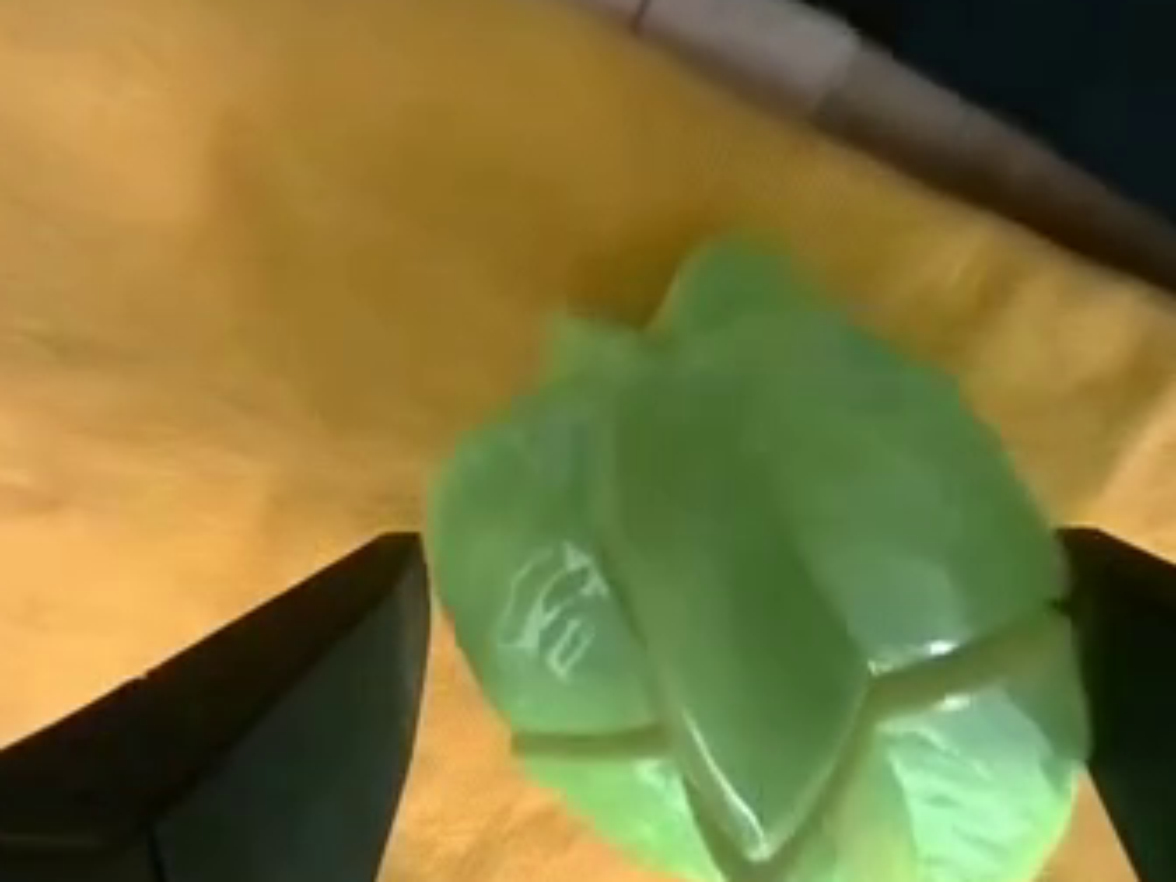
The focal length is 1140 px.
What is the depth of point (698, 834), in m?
0.093
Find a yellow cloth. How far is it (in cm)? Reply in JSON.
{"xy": [292, 155], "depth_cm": 10.6}
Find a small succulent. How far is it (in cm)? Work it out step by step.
Pixel: (750, 568)
Opposite edges: (523, 397), (1056, 839)
Apparent size = √((1056 − 523)² + (839 − 397)²) = 692 px
True size ≈ 5.8 cm
Distance = focal length × true size / apparent size = 1140 × 5.8 / 692 = 9.6 cm
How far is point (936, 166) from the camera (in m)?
0.114
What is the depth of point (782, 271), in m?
0.102
